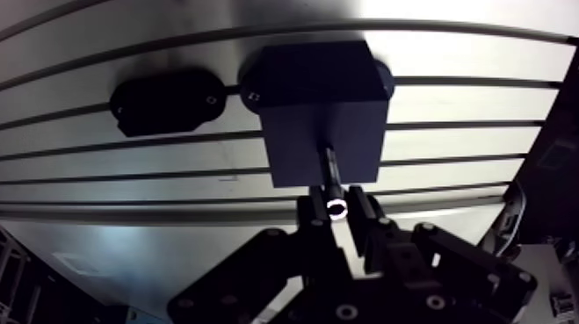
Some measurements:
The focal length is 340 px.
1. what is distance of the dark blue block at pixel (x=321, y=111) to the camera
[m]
The camera is 0.189 meters from the dark blue block at pixel (x=321, y=111).
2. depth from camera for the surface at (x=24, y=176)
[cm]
About 34.7 centimeters.
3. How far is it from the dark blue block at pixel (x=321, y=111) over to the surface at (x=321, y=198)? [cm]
I get 5.4 centimeters.
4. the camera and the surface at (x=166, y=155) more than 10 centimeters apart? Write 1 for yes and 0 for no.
1
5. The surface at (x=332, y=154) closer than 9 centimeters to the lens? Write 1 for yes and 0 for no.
0
